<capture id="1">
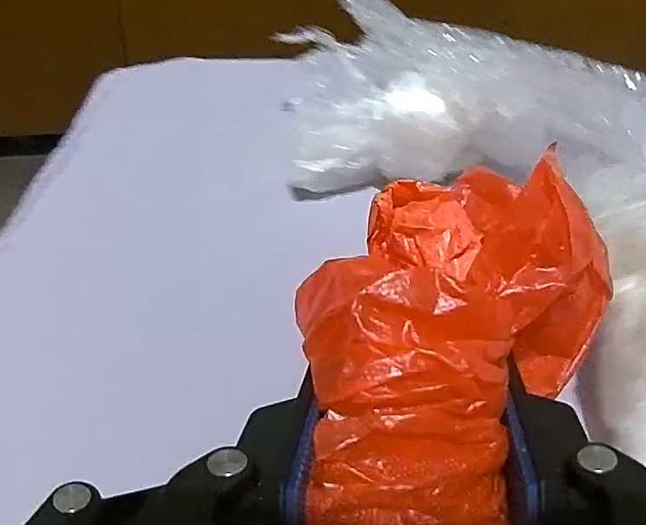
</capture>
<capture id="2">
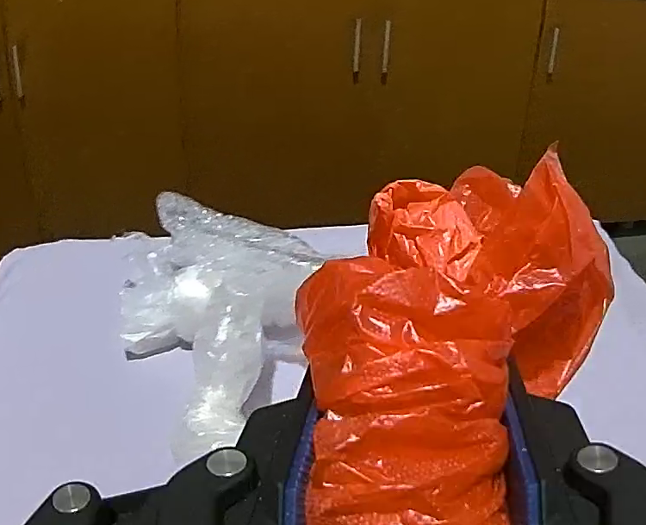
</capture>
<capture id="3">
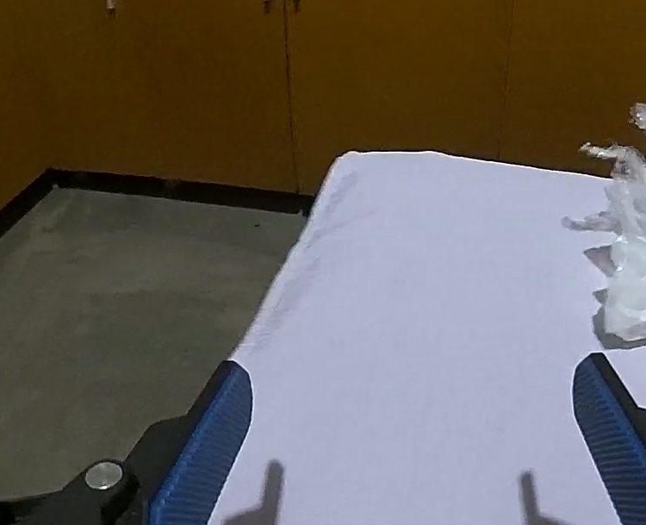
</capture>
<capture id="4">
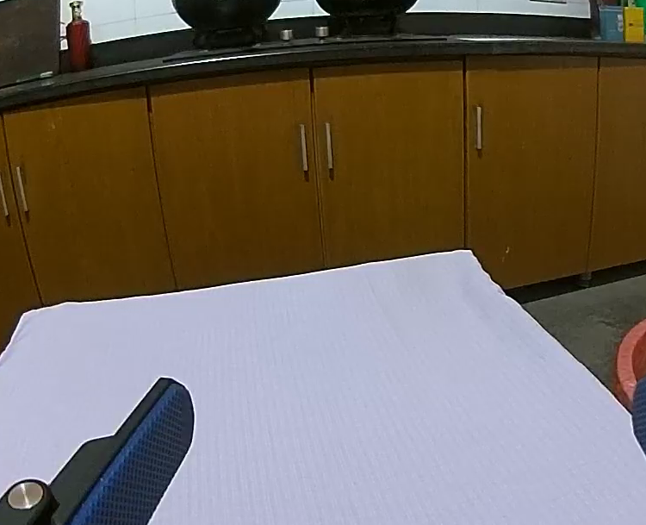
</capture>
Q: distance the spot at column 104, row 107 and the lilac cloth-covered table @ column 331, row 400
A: 97.2 centimeters
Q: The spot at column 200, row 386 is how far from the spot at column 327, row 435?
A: 13.5 centimeters
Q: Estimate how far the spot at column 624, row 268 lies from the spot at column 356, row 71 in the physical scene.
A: 115.0 centimeters
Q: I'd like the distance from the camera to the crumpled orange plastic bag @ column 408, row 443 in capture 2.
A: 8.4 centimeters
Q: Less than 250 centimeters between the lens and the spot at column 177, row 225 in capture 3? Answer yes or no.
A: Yes
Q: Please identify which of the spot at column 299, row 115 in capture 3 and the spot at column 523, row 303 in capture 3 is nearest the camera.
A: The spot at column 523, row 303 in capture 3
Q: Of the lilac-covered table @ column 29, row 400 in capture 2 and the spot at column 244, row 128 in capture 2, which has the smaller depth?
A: The lilac-covered table @ column 29, row 400 in capture 2
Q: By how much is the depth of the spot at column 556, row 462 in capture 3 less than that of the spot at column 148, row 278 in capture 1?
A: 5.3 centimeters
